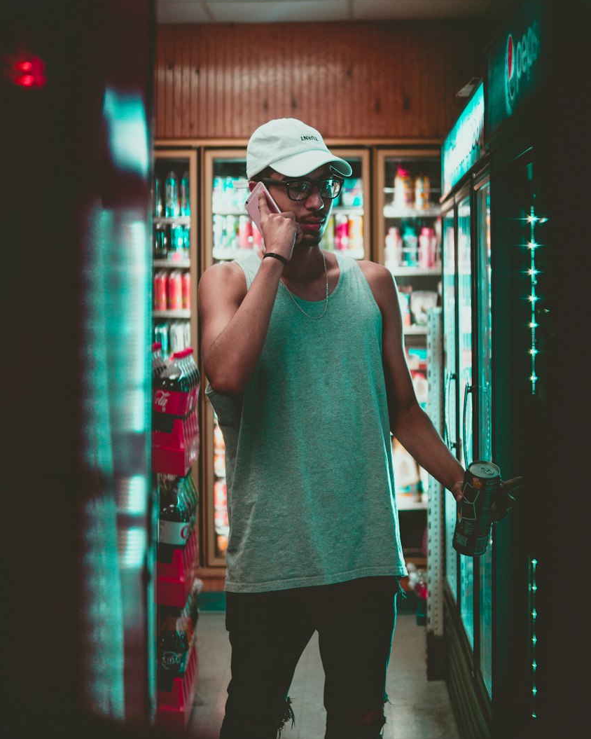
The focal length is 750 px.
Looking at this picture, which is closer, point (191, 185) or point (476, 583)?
point (476, 583)

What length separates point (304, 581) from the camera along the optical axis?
154 cm

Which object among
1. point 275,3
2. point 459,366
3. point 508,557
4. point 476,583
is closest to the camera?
point 508,557

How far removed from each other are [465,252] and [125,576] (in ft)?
7.84

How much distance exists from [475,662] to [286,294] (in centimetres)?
188

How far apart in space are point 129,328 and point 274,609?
676 millimetres

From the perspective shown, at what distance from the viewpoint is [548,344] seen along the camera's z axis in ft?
5.30

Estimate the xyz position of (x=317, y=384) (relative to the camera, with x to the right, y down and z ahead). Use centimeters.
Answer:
(5, 3, 158)

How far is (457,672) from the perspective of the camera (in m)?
3.13

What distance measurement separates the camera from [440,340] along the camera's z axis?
11.5ft

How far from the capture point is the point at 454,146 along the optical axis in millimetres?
3364

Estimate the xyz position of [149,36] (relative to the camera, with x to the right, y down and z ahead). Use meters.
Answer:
(-0.30, -0.69, 1.54)

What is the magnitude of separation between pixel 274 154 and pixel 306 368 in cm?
46

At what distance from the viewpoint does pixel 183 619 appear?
2840mm

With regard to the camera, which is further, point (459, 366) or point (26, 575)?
point (459, 366)

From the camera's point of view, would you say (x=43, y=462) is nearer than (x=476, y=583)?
Yes

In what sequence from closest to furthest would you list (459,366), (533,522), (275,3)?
(533,522), (459,366), (275,3)

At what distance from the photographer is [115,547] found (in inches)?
61.1

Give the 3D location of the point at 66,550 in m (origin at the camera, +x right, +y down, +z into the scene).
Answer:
(-0.42, 0.34, 1.39)

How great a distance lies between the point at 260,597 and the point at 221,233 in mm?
3521

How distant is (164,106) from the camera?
4.77 metres

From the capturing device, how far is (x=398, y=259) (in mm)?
4810

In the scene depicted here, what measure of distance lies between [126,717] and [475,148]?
219cm
